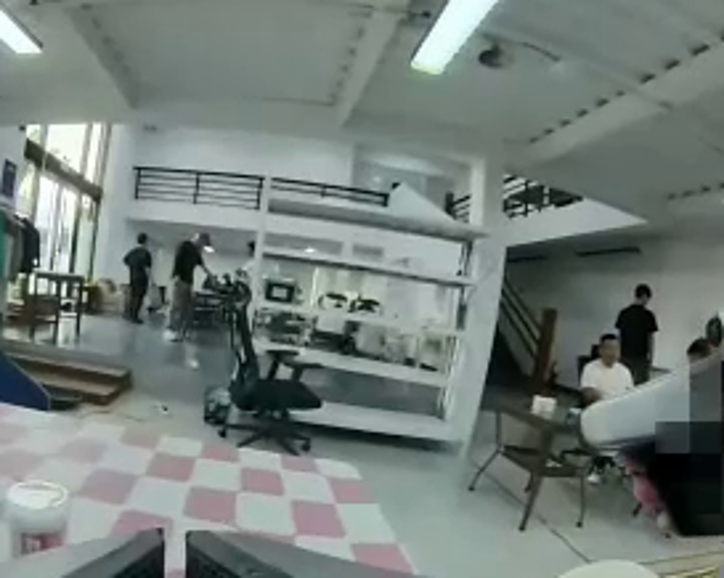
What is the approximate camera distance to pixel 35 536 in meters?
0.198

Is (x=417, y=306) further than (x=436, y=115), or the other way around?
(x=417, y=306)

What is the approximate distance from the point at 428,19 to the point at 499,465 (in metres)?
3.281

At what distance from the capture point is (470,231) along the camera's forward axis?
3.807 metres

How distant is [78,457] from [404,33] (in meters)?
3.054

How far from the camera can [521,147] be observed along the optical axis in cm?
422.6

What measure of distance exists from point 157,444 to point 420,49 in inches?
97.90

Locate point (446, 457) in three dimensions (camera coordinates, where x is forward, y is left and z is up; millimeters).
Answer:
(3361, -769, -1358)

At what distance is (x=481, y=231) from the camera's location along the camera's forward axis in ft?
12.535

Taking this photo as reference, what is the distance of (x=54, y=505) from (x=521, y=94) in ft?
12.841

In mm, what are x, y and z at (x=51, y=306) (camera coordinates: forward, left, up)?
(3449, 3287, -109)

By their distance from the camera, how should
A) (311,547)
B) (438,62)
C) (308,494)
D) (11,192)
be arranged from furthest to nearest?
(11,192)
(438,62)
(308,494)
(311,547)

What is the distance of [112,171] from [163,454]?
4548mm

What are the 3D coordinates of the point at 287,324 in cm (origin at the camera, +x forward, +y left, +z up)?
(377.4, 67.7, -33.2)

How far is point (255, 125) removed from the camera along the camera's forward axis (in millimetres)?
3596

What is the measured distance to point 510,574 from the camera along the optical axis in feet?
5.932

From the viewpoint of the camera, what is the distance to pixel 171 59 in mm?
2823

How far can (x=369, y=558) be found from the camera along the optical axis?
406 mm

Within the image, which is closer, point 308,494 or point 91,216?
point 308,494

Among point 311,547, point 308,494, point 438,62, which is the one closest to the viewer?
point 311,547

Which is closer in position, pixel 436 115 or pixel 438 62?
pixel 438 62

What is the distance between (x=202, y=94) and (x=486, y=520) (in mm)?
4030

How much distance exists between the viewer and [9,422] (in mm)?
445
